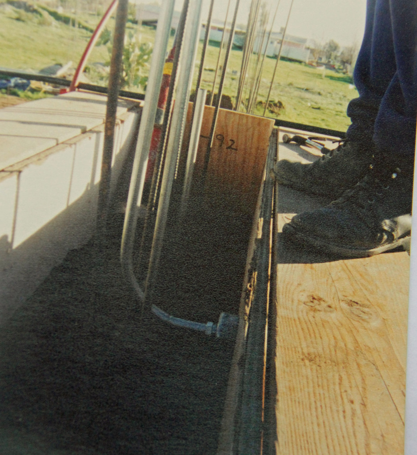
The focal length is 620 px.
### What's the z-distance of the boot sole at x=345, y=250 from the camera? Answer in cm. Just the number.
124.2

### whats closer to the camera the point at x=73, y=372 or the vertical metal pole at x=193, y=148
point at x=73, y=372

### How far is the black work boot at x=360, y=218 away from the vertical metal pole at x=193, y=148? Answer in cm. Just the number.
64.8

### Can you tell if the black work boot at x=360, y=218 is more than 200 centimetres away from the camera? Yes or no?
no

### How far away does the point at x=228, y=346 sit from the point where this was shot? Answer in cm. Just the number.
132.8

